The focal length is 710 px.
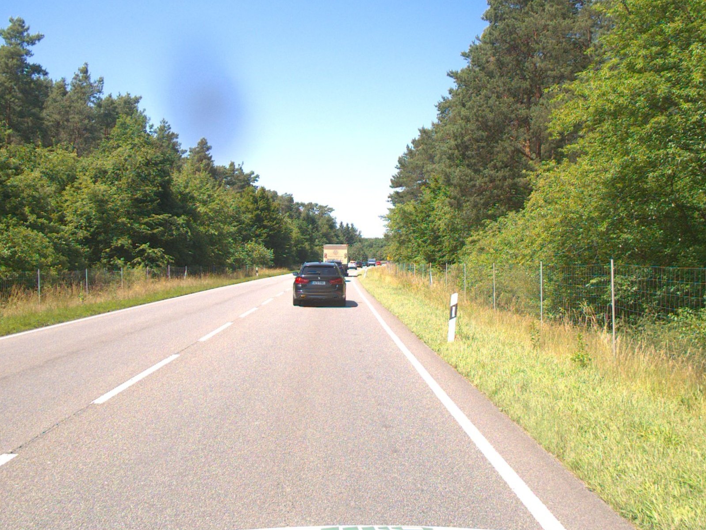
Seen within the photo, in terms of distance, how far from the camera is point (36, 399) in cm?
766

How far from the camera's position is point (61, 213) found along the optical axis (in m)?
51.7

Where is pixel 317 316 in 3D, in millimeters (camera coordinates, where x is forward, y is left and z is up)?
(20019, 988, -1385)

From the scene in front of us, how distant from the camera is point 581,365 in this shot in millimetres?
10598

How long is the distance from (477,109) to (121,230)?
25496 millimetres

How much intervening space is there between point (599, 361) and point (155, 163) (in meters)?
47.7

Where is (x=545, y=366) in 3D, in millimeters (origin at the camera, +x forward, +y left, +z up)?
(9952, -2658, -1343)

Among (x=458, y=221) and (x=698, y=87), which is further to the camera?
(x=458, y=221)

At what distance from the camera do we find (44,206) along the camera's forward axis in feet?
147

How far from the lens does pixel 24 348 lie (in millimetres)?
12311

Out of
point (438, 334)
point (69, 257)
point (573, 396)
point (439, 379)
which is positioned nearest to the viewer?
point (573, 396)

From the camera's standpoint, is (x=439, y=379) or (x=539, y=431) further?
(x=439, y=379)

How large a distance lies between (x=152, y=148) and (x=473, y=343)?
156 feet

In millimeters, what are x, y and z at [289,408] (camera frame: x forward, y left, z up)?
(7478, 669, -1433)

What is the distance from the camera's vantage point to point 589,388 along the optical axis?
838 centimetres

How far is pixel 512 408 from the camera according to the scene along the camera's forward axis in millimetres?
7359

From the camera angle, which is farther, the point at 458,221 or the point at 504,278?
the point at 458,221

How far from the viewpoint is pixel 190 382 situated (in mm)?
9028

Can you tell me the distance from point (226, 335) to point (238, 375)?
17.4ft

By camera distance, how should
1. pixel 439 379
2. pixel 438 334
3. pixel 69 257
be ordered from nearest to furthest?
pixel 439 379
pixel 438 334
pixel 69 257

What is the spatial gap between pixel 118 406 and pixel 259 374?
254cm

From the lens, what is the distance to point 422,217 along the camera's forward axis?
6536 cm

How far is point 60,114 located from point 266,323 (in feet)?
201
